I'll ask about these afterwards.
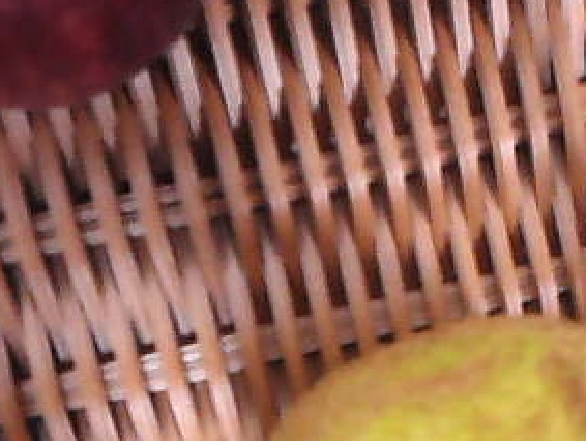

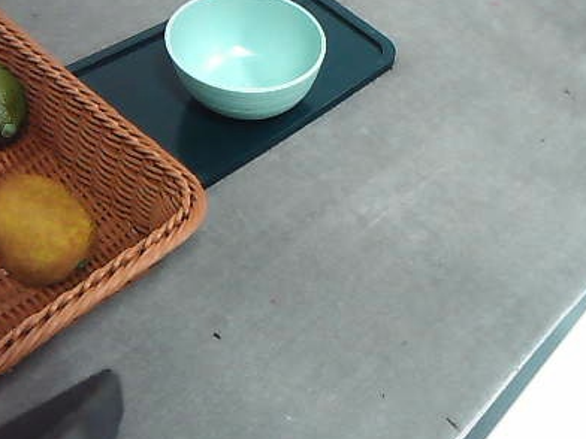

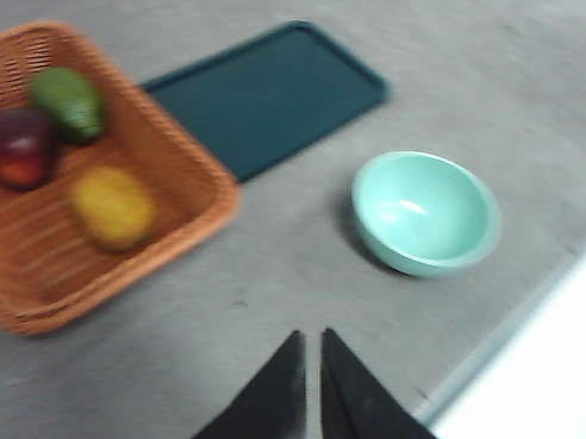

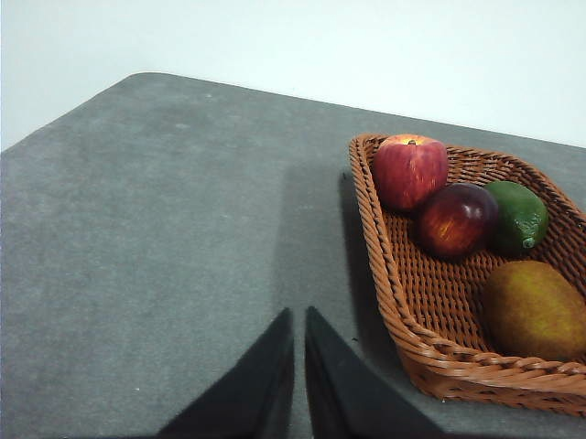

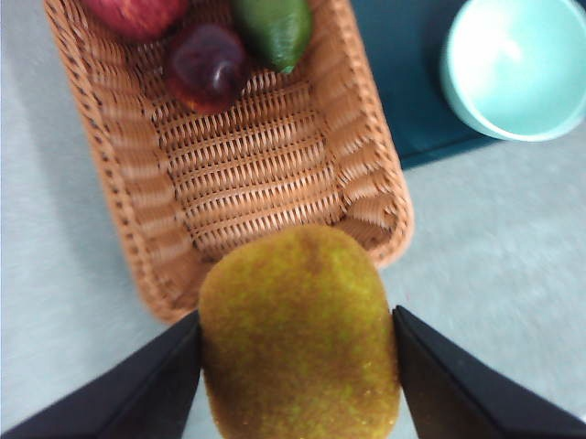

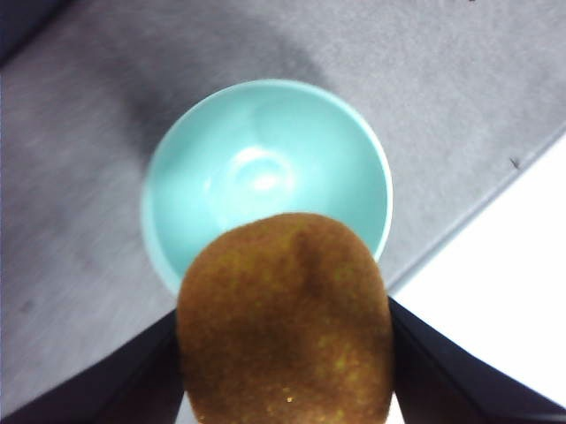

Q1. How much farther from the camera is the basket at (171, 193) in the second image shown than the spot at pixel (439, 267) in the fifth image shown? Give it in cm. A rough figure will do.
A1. 8 cm

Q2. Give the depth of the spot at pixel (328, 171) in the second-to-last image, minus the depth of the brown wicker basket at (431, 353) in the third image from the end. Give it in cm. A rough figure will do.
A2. 15 cm

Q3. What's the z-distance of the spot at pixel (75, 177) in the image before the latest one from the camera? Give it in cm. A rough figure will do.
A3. 33 cm

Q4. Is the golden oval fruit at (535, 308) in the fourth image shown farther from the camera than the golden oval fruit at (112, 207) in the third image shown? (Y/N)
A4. N

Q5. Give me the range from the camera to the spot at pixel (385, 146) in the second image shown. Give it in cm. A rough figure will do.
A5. 55 cm

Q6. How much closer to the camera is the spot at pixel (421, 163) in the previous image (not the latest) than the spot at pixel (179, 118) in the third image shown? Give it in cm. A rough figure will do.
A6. 20 cm

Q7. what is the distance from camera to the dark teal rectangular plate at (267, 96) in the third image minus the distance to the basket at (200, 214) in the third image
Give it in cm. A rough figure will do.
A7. 13 cm

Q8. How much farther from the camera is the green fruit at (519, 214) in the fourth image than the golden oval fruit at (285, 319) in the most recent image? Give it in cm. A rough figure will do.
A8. 25 cm

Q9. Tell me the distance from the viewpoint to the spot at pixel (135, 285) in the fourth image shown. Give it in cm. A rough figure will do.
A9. 28 cm

